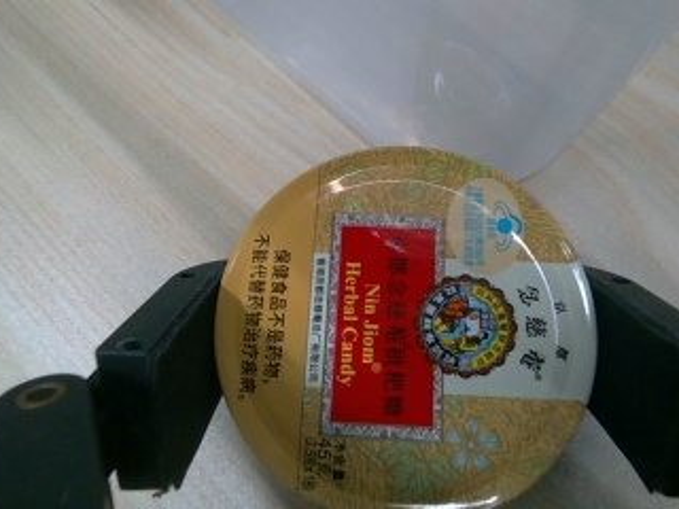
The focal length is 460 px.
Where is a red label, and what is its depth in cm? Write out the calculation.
Position in the image: (382, 376)
Edges: (382, 423), (385, 227)
Apparent span = √((385 - 382)² + (423 - 227)²) = 196 px
True span ≈ 3.1 cm
Distance from the camera = focal length × true span / apparent span = 460 × 3.1 / 196 = 7.3 cm
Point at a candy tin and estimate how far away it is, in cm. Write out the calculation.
Position in the image: (408, 336)
Edges: (217, 326), (593, 326)
Apparent span = 593 - 217 = 376 px
True span ≈ 6.0 cm
Distance from the camera = focal length × true span / apparent span = 460 × 6.0 / 376 = 7.3 cm
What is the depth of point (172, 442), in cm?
6.7
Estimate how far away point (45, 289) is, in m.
0.113
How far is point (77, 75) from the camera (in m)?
0.127
